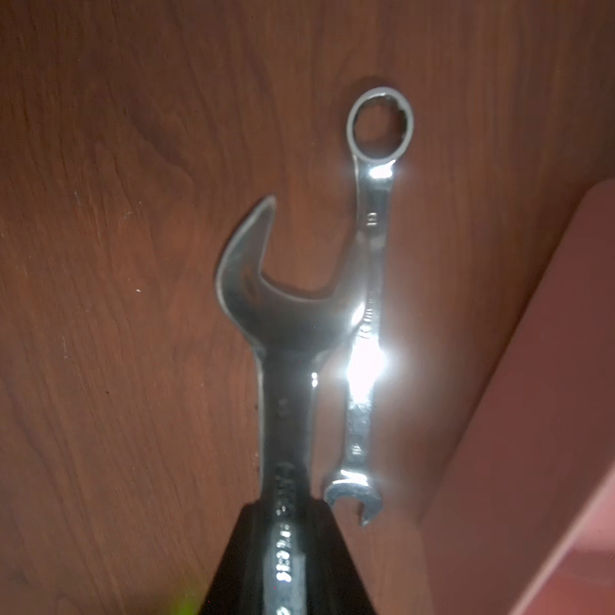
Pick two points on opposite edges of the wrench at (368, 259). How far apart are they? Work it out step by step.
True size ~ 22.1 cm
Edges: (349, 497), (383, 87)
Apparent size = sqrt((383 - 349)**2 + (497 - 87)**2) = 411 px
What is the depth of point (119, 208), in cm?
18.4
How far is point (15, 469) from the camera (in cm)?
24.8
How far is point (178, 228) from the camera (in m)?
0.185
